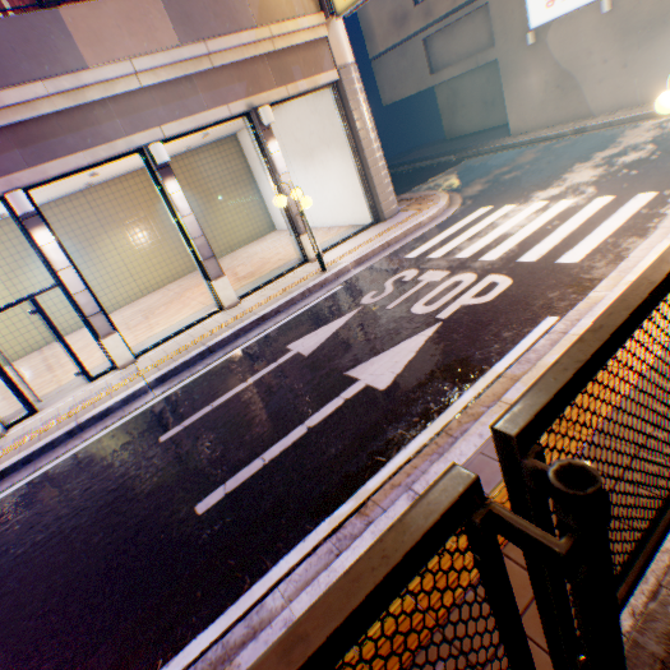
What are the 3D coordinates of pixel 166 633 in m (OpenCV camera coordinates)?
(-1.47, 2.60, 3.65)

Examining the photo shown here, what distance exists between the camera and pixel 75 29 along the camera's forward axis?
7.72m

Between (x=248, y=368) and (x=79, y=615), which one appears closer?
(x=79, y=615)

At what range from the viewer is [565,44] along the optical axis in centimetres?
1524

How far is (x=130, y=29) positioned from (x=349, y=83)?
18.6ft

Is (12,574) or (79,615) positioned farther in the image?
(12,574)

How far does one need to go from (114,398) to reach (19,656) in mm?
4780

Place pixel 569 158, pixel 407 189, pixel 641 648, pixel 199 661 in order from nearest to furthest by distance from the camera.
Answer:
pixel 641 648
pixel 199 661
pixel 569 158
pixel 407 189

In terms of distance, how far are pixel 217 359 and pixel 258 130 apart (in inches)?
242

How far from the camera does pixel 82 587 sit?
446 cm

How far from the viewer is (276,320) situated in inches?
367

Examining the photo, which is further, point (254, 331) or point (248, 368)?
point (254, 331)

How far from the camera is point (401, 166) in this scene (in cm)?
2332

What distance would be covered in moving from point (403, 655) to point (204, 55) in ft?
36.4

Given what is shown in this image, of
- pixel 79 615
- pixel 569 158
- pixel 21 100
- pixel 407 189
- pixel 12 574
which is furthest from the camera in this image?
pixel 407 189

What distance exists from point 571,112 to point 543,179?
7.48m

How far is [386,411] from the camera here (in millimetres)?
5196

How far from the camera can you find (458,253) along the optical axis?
8976mm

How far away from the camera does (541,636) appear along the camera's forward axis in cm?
254

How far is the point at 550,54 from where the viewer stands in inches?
621

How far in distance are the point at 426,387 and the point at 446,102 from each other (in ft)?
84.6

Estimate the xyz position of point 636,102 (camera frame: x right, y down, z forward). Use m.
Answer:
(10.92, -8.44, 14.62)

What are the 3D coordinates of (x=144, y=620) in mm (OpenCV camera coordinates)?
(-1751, 2622, 3840)
